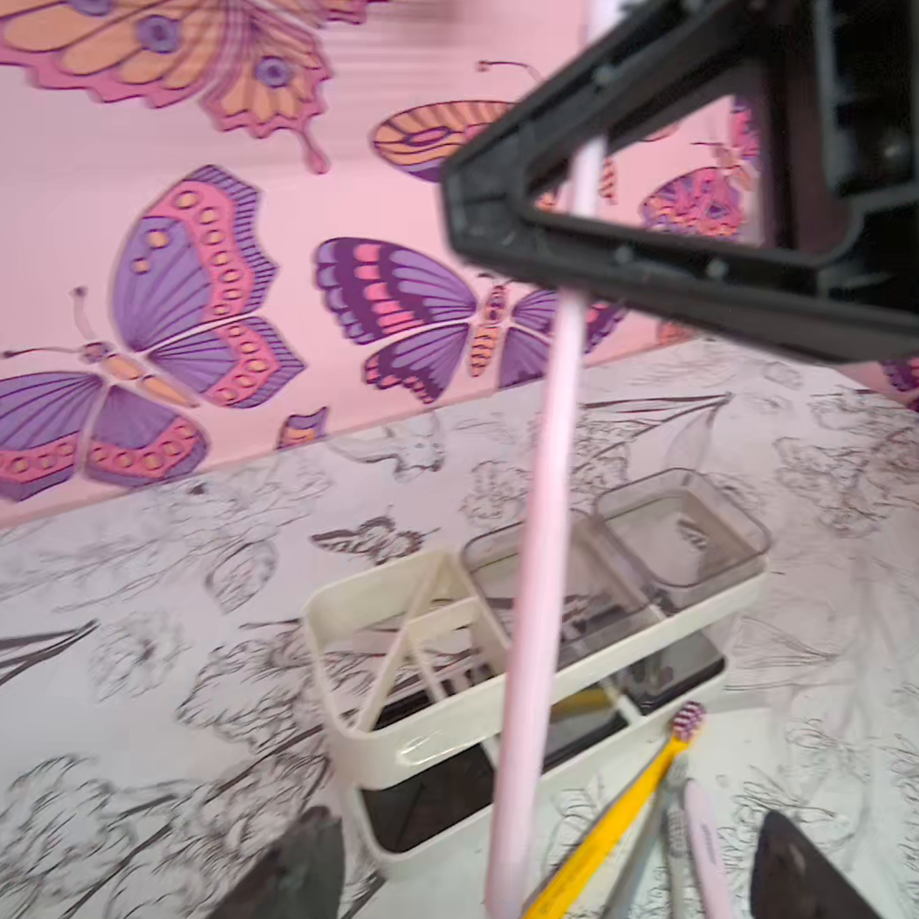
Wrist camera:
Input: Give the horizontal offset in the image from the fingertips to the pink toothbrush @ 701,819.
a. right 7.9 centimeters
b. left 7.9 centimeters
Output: a
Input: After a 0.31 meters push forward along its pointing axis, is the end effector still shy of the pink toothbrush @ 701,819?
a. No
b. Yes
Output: a
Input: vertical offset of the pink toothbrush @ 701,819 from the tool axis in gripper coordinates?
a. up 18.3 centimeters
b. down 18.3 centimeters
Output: b
